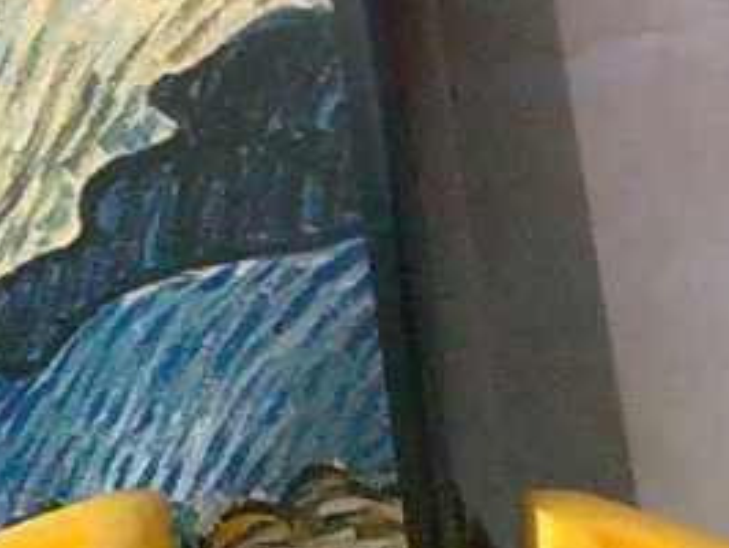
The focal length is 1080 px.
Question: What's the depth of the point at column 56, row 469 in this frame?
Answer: About 10.3 centimetres.

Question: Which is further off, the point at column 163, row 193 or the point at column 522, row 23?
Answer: The point at column 522, row 23 is farther.

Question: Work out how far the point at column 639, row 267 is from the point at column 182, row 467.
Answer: Somewhere around 9.0 centimetres.

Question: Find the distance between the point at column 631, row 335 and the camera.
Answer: Roughly 16.6 centimetres from the viewpoint.

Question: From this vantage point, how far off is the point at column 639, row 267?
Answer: The camera is 16.5 centimetres from the point at column 639, row 267.

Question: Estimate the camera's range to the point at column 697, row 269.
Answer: Somewhere near 16.2 centimetres.

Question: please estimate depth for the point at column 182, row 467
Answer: Somewhere near 9.8 centimetres.

